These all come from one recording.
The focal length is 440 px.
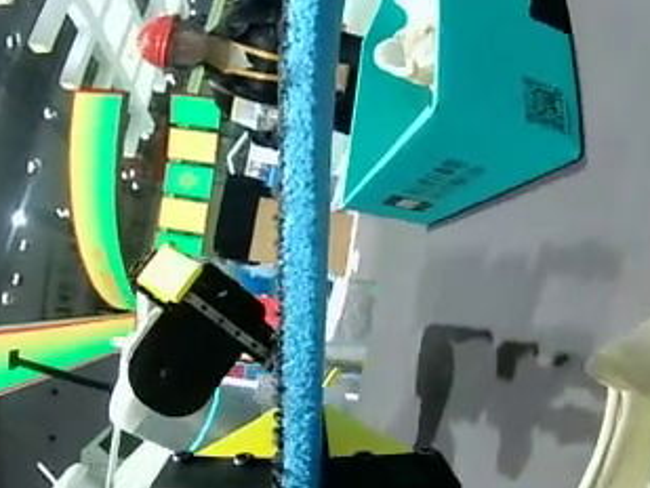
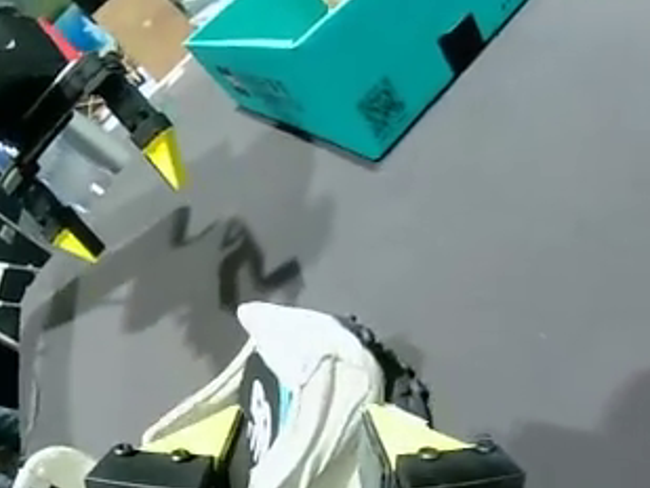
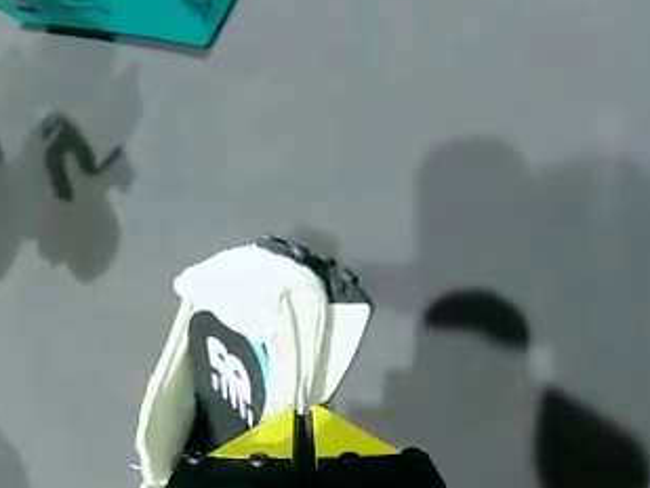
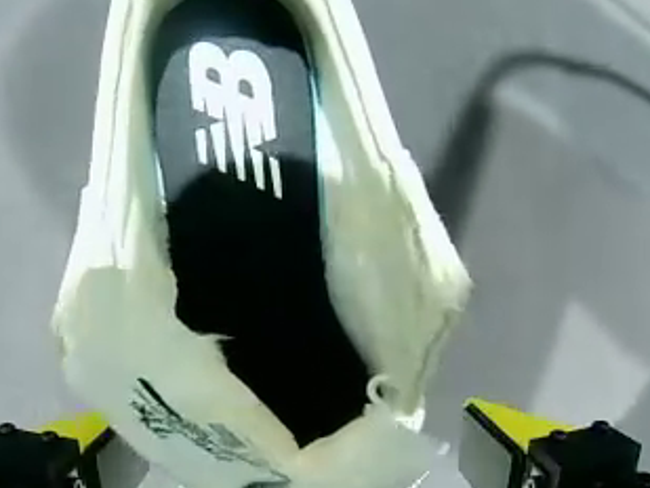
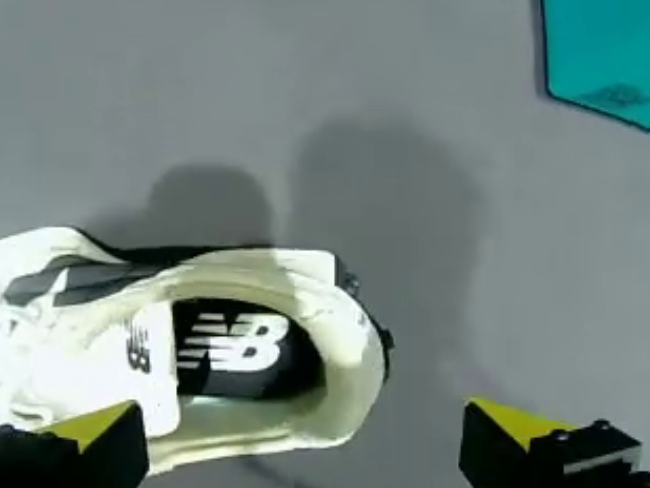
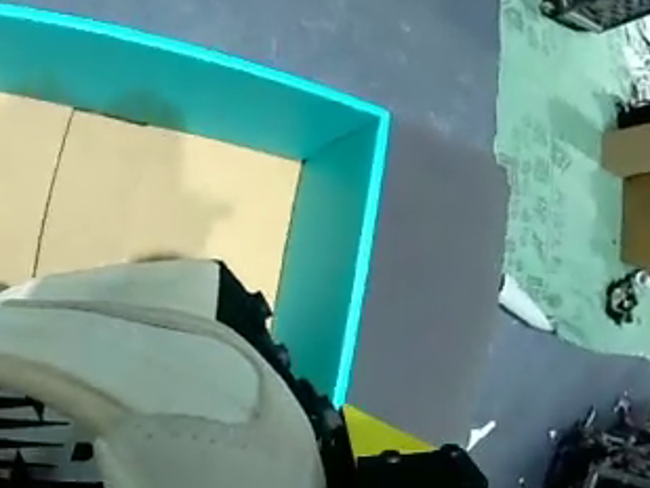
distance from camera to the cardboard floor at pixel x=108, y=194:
0.33 meters
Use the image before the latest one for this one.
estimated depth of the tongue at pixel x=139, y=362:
0.17 meters
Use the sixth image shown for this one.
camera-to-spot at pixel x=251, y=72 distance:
0.25 meters
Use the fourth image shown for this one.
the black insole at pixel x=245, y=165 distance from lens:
0.15 meters
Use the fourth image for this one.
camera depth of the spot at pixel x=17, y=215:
0.18 meters
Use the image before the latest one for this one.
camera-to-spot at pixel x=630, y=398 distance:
0.30 meters
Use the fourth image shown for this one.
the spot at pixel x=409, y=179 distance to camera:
0.11 meters
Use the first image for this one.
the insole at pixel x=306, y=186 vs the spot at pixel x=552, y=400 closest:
The insole at pixel x=306, y=186
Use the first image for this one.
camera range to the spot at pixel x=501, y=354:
0.40 meters
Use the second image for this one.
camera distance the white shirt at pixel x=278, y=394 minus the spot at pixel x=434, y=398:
-0.04 meters
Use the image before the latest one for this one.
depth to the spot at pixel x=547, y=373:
0.28 meters
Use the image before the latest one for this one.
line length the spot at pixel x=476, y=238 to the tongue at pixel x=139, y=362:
0.21 meters
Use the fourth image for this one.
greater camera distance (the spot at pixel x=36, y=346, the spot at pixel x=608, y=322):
The spot at pixel x=608, y=322
